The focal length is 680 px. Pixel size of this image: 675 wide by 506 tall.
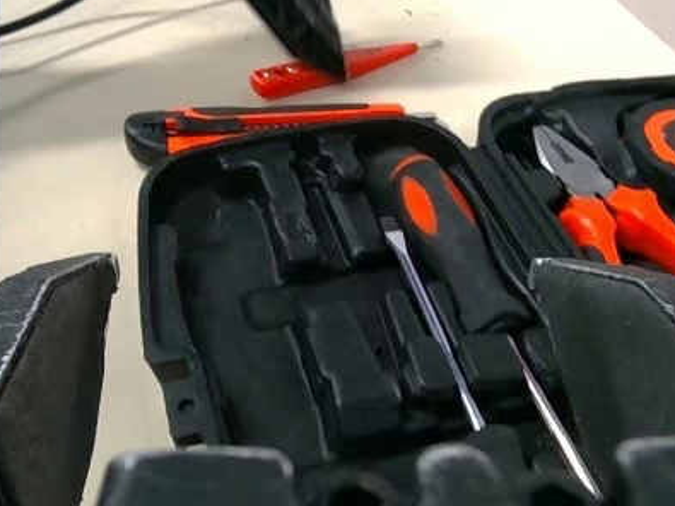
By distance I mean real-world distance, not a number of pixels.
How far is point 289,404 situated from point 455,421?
5.5 centimetres

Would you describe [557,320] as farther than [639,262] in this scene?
No

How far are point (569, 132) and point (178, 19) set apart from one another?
0.233 metres

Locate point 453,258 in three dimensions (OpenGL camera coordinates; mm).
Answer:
(43, -2, -257)

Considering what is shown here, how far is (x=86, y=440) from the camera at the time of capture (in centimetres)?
8.2

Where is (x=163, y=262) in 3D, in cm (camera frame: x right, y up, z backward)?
(-6.4, -0.3, -24.4)

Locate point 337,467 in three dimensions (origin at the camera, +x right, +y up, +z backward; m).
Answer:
(0.000, -0.069, -0.219)

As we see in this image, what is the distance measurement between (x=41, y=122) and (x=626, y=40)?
32.6 centimetres

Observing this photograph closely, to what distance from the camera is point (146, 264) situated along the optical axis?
23.4 cm

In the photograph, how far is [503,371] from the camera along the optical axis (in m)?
0.228

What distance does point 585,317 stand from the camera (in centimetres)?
9.0

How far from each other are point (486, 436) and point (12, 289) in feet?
0.555

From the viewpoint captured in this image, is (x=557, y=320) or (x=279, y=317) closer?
(x=557, y=320)

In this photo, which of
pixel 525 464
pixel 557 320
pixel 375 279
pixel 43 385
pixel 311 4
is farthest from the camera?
pixel 311 4

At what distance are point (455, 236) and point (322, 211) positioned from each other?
5.6cm

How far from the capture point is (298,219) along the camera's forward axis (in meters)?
0.269

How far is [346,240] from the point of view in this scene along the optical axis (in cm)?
26.8

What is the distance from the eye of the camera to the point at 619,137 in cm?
31.0

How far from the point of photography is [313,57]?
34.8 cm

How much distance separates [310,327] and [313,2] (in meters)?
0.182

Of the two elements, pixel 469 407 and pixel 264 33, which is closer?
pixel 469 407

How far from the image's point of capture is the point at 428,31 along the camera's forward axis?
1.321ft

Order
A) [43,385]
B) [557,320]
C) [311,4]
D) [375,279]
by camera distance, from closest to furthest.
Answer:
1. [43,385]
2. [557,320]
3. [375,279]
4. [311,4]
